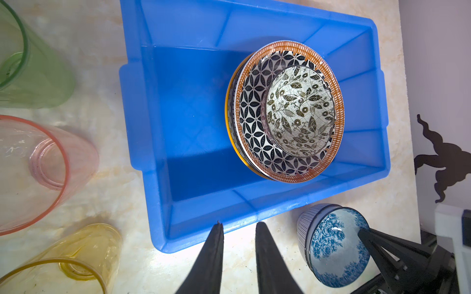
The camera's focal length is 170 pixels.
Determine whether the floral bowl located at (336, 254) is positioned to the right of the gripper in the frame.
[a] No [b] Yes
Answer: [b] Yes
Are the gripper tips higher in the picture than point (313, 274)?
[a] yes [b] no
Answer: [a] yes
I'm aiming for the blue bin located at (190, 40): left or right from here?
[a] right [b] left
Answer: [b] left
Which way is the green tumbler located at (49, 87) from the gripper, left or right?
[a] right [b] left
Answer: [b] left
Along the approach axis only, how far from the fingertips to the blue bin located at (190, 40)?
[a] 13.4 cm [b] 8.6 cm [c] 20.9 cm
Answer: [c] 20.9 cm
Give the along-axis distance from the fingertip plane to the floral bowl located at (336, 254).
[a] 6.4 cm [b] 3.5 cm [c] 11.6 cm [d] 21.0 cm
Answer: [c] 11.6 cm
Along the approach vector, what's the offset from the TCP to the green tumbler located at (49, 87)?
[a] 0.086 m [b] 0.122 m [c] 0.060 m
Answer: [b] 0.122 m
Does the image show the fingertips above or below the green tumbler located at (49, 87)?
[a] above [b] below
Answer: [b] below
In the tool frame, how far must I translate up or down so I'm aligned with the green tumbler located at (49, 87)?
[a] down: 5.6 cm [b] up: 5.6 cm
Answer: [b] up: 5.6 cm
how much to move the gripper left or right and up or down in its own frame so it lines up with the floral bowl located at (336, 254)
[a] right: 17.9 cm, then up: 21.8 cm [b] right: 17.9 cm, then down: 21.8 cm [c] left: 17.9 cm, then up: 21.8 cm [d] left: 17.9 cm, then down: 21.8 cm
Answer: [b] right: 17.9 cm, then down: 21.8 cm
